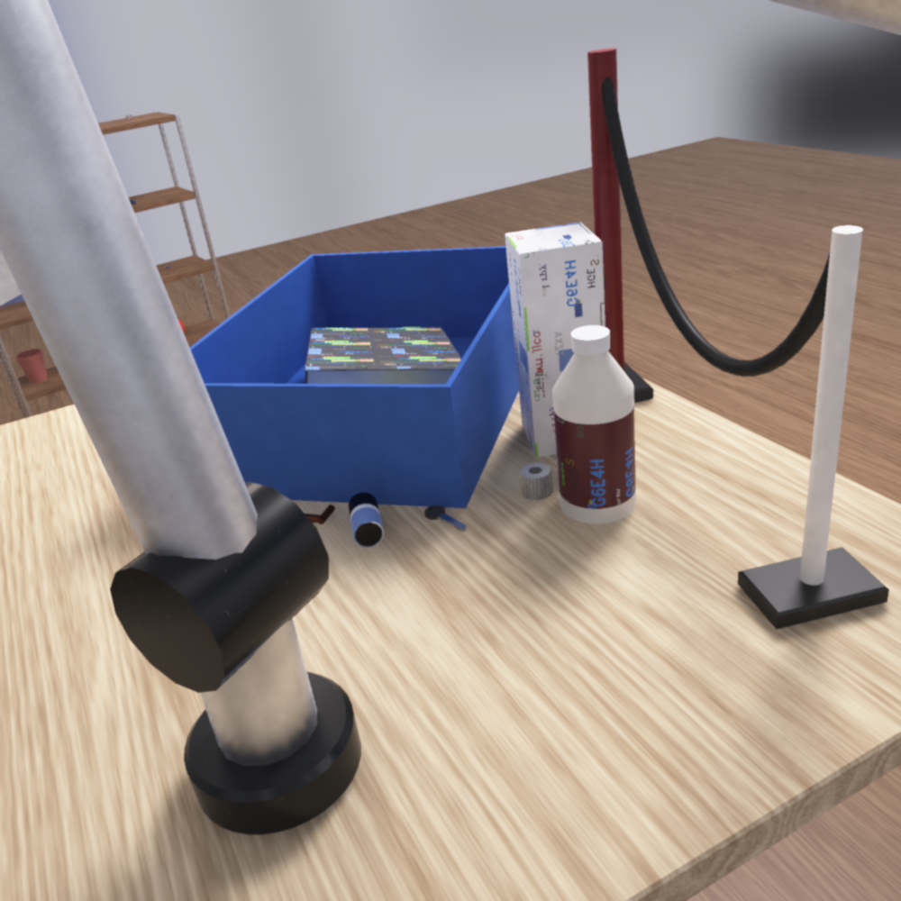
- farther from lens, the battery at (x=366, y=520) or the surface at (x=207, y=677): the battery at (x=366, y=520)
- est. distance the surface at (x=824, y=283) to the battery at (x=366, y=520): 39 centimeters
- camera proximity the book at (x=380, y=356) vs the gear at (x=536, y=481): the gear
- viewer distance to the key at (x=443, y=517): 75 centimeters
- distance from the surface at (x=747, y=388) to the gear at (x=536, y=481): 228 centimeters
